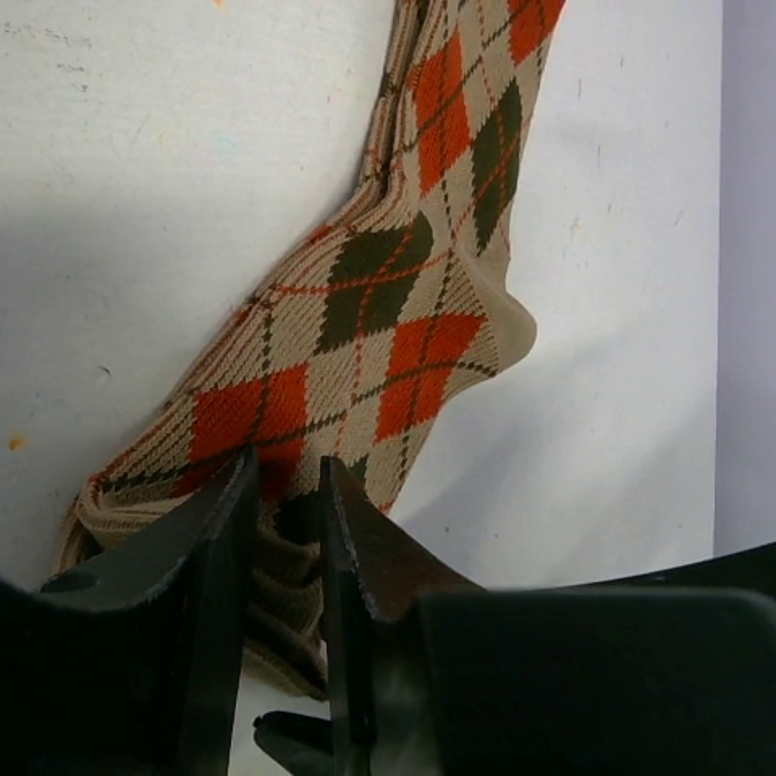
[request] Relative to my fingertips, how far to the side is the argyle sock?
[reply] right 2.8 centimetres
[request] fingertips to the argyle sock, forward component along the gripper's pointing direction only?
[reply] 5.2 centimetres
